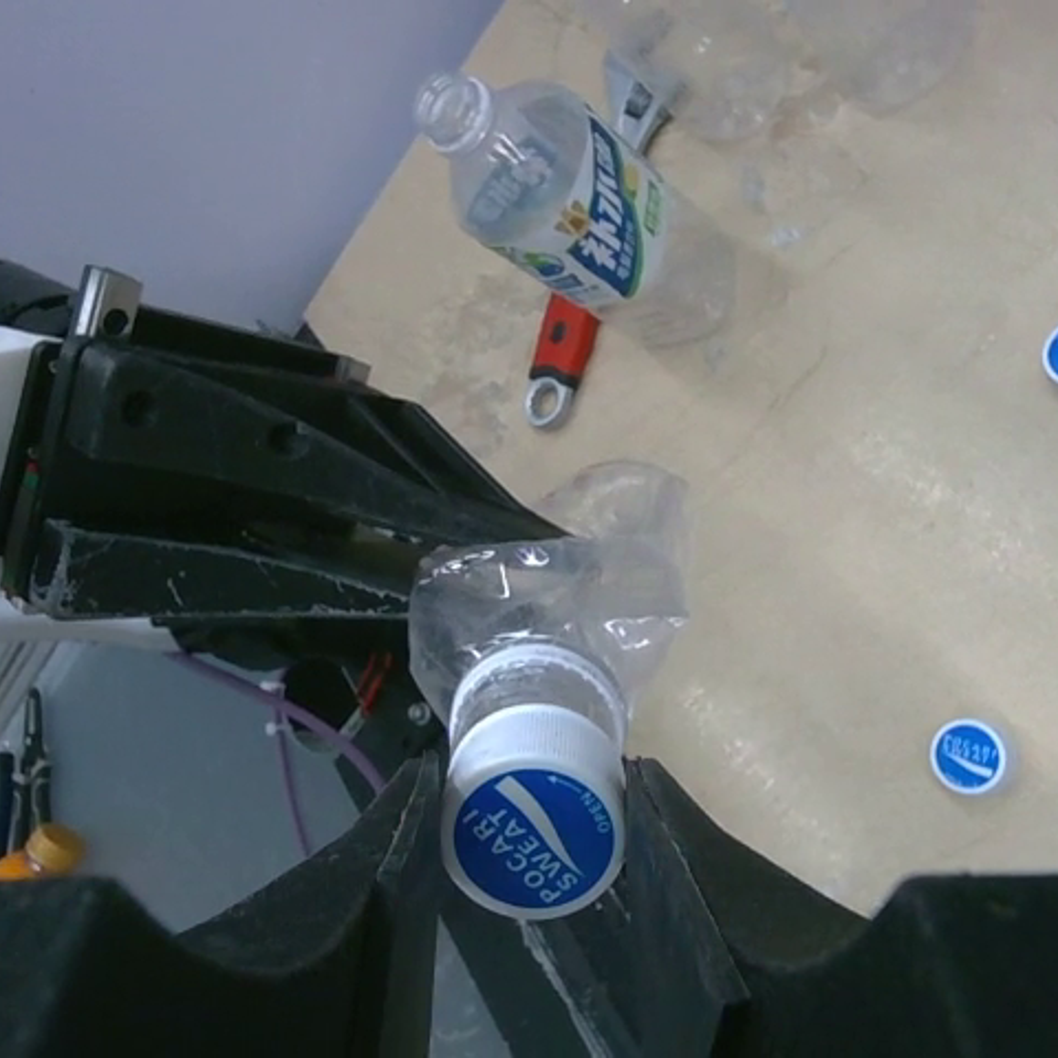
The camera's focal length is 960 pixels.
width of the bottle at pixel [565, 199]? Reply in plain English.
In reality, the bottle at pixel [565, 199] is 7.0 cm wide.

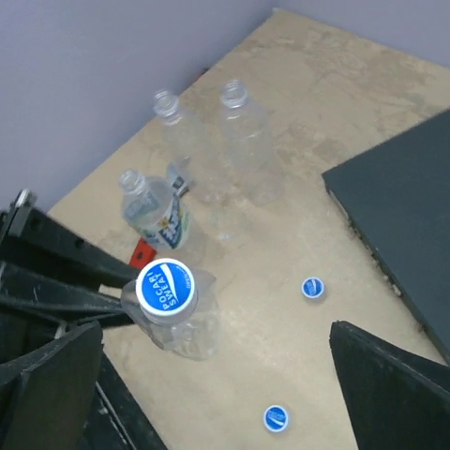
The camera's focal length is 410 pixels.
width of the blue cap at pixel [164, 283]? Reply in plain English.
In reality, the blue cap at pixel [164, 283] is 2.9 cm wide.

